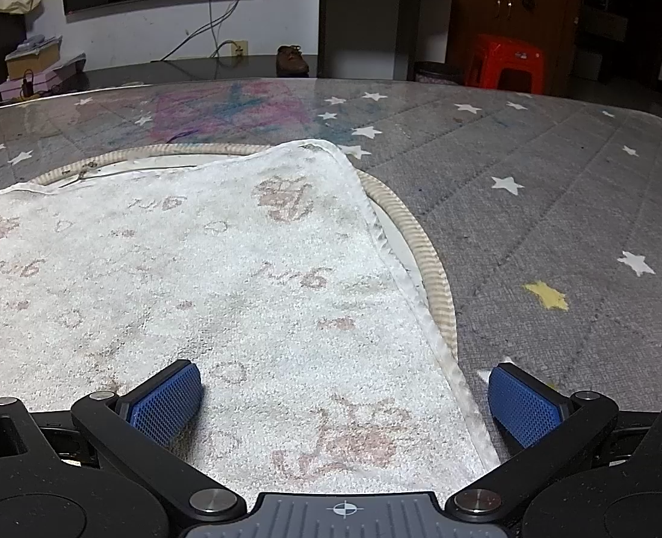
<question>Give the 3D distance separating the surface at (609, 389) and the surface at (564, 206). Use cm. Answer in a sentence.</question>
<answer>The estimated distance from the surface at (564, 206) to the surface at (609, 389) is 14.7 centimeters.</answer>
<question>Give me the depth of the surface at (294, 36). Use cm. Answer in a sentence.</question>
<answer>The camera is separated from the surface at (294, 36) by 198.0 centimeters.</answer>
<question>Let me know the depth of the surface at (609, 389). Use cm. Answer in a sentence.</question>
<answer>From the lens, the surface at (609, 389) is about 15.0 centimeters away.</answer>
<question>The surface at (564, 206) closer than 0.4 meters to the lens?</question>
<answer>Yes</answer>
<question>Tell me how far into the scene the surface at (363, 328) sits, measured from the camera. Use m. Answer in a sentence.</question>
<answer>Relative to the camera, the surface at (363, 328) sits at a depth of 0.179 meters.</answer>
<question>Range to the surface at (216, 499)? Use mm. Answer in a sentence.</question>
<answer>The camera is separated from the surface at (216, 499) by 64 millimeters.</answer>
